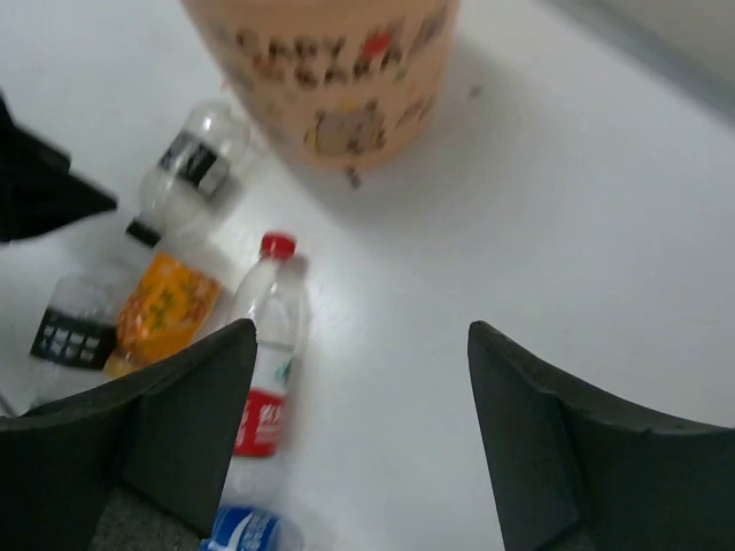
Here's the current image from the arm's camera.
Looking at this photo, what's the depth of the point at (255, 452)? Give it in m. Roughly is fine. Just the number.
0.35

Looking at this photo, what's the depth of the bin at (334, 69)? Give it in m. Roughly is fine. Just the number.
0.31

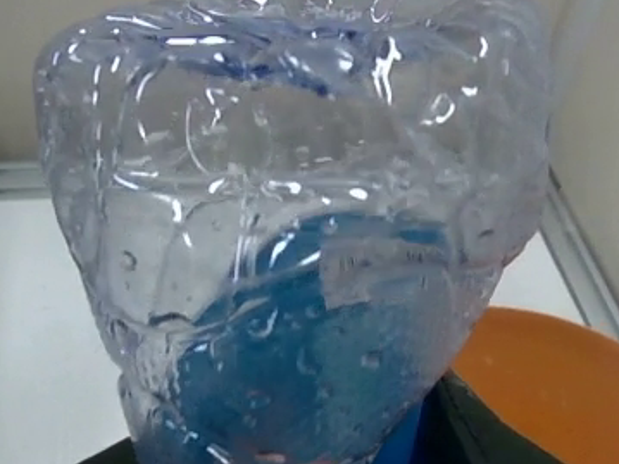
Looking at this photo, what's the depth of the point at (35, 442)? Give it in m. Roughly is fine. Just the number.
0.51

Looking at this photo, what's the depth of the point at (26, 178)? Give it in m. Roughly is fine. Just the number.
0.73

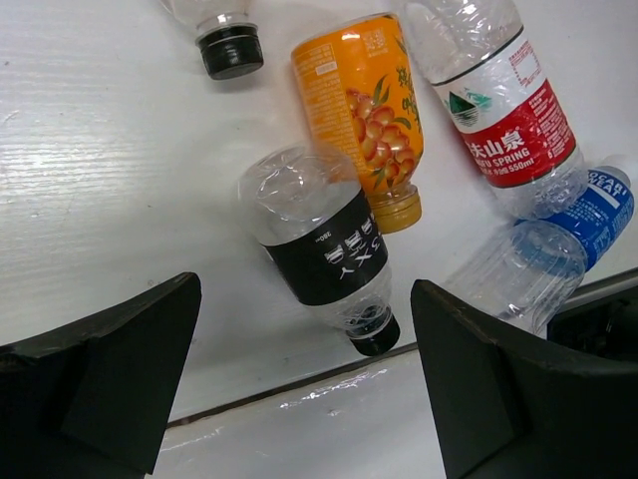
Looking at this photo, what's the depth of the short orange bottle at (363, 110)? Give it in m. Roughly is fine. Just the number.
0.20

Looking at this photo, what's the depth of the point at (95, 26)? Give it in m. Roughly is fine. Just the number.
0.19

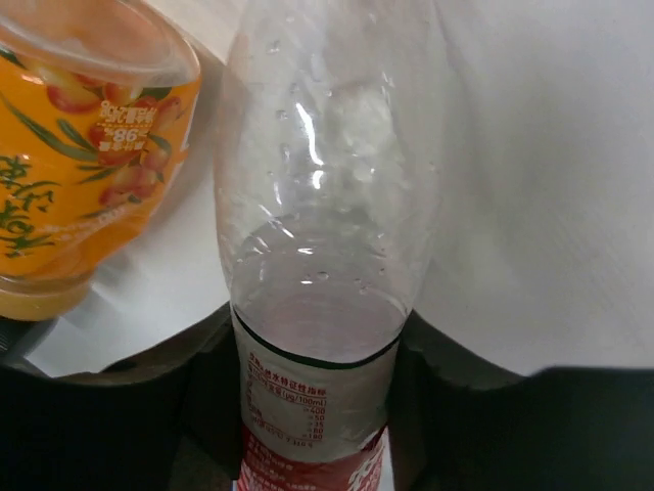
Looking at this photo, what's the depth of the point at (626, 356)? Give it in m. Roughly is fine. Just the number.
0.15

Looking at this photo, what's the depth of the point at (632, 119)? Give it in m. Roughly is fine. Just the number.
0.11

